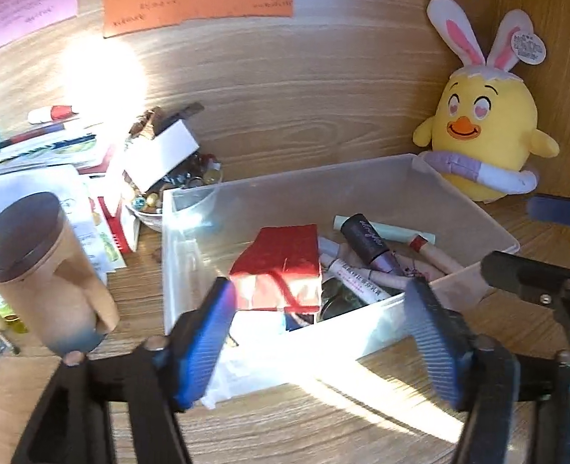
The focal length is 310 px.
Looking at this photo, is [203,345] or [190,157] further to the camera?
[190,157]

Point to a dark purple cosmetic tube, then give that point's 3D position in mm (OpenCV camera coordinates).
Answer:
[370,243], at (73, 11, 253)

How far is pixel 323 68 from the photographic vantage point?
1.058ft

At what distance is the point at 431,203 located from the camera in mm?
292

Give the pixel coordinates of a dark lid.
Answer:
(21, 234)

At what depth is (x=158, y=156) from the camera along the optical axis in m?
0.26

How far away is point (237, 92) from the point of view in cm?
31.8

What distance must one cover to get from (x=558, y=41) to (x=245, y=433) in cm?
52.8

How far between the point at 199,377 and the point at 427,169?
0.943 ft

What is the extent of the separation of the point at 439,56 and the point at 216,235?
1.232ft

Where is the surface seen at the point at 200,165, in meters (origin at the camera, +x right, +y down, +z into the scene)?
(-0.092, -0.070, 0.316)

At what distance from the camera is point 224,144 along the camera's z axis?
35.3cm

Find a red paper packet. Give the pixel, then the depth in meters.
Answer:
(279, 266), 0.191 meters

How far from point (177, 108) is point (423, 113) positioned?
0.34 meters

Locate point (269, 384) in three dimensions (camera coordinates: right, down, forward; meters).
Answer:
(-0.013, 0.106, 0.195)

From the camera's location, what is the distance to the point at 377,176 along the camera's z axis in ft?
1.00

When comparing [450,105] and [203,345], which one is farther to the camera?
[450,105]

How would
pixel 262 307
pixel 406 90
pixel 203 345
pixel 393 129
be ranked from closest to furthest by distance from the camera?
pixel 203 345 → pixel 262 307 → pixel 406 90 → pixel 393 129

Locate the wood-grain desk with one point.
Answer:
(322, 440)

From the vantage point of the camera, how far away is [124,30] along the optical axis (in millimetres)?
234

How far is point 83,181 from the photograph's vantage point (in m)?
0.22

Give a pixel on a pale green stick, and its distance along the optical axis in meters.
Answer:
(400, 233), 0.295 meters

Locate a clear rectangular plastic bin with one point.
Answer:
(465,211)
